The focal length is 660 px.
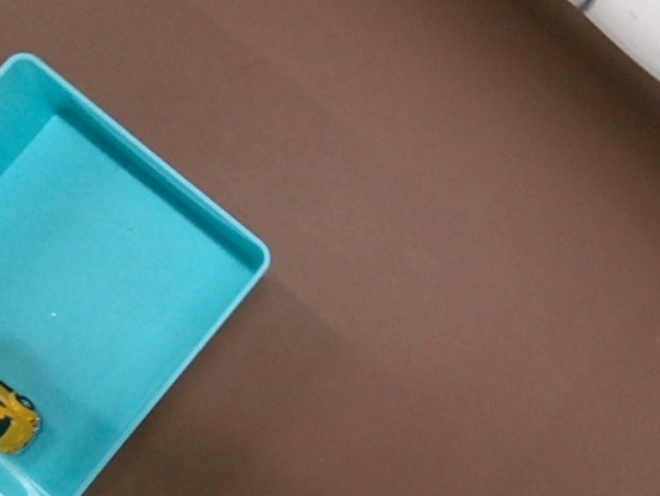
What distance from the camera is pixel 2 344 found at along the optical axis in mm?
548

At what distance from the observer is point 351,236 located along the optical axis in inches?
23.26

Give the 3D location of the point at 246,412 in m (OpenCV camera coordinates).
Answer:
(-0.074, 0.145, 0.572)

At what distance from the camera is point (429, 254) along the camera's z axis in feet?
1.96

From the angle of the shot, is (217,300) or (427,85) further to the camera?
(427,85)

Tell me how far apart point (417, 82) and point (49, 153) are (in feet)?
1.08

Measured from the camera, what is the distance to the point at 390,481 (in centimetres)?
58.2

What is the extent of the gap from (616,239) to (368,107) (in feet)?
0.86

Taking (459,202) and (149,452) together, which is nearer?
(149,452)

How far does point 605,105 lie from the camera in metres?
0.62

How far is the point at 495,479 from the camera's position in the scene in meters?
0.59

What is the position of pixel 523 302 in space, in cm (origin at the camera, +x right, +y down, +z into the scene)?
(17.8, 5.0, 60.5)

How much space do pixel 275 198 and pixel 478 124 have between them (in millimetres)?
198

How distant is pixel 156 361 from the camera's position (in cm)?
56.0

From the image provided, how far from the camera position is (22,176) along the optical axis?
1.825 ft

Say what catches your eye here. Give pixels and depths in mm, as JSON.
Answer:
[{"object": "bin", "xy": [195, 203], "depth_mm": 524}]

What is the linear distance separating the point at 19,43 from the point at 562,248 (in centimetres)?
51.8
